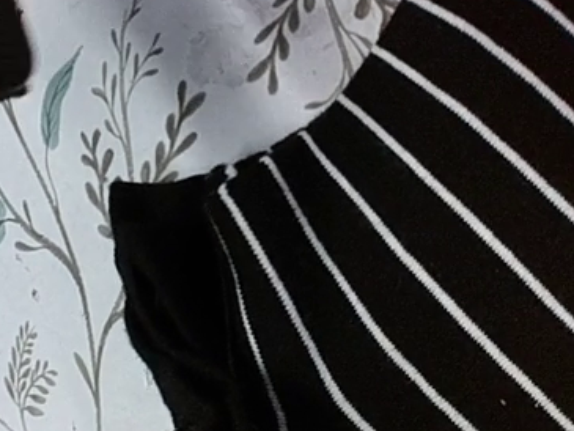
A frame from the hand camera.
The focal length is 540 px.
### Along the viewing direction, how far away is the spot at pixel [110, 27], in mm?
Approx. 127 mm.

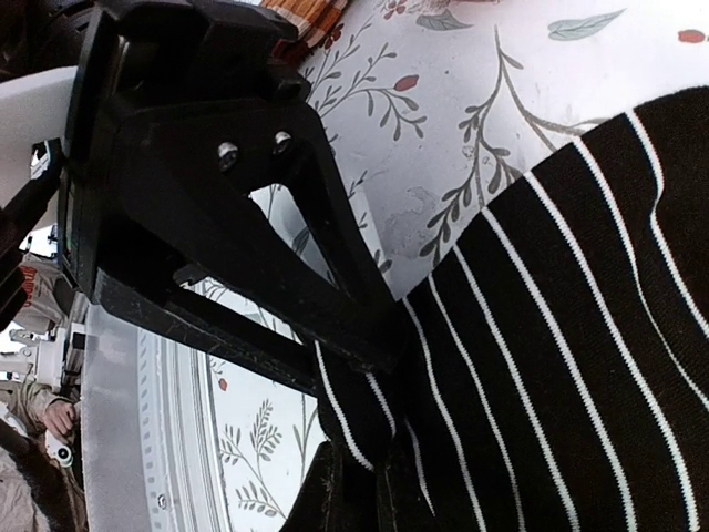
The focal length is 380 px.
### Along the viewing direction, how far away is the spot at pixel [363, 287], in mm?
Approx. 98 mm.

